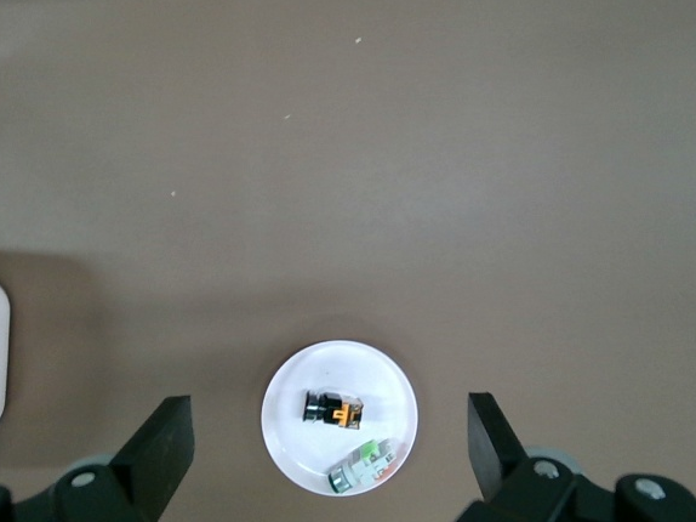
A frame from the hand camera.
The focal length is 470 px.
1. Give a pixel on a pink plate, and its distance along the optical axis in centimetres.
Pink plate not visible
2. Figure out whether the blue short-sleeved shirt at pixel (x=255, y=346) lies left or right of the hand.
No blue short-sleeved shirt visible
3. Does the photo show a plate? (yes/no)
Yes
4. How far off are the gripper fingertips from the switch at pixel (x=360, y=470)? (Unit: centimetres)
Approx. 42.8 cm
